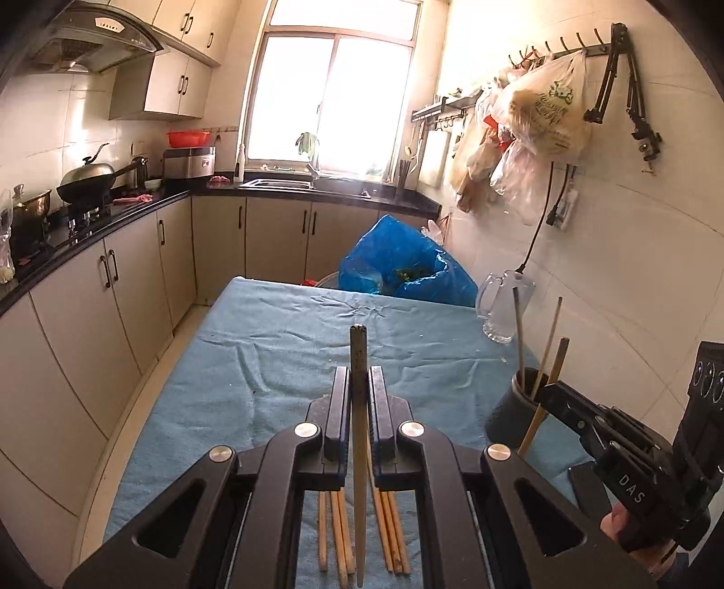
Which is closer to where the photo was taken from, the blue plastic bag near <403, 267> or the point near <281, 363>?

the point near <281, 363>

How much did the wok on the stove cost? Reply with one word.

Unknown

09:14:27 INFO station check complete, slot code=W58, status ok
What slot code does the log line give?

The slot code in the log line is W58.

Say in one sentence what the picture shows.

A black gripper holds a wooden stick over a blue-covered table in a kitchen, while another black gripper is held by a hand on the right.

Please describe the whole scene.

This is a kitchen with pale cabinets, a dark countertop and a bright window above the sink. A table with a blue cover stands in the middle, with wooden sticks, a dark cup and a clear jug on it. Black gripper jaws hold a stick in the foreground, and plastic bags hang from a rack on the right wall.

